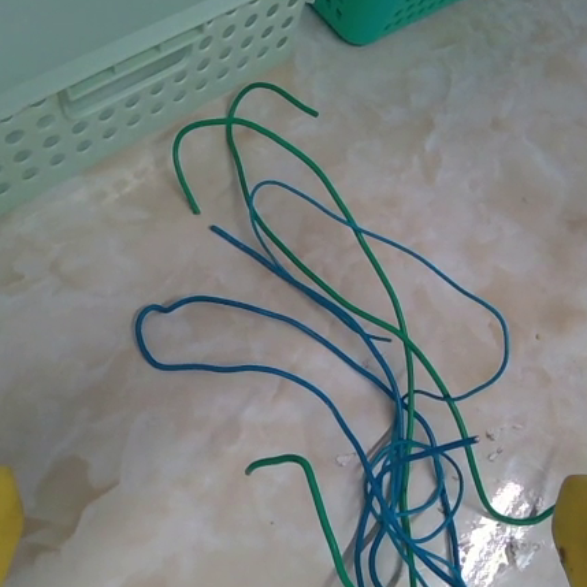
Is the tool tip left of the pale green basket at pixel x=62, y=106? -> No.
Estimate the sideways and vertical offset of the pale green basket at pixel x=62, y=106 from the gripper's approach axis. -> 0.099 meters to the left, 0.046 meters up.
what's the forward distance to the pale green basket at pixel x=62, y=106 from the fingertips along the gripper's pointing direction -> 0.177 meters.
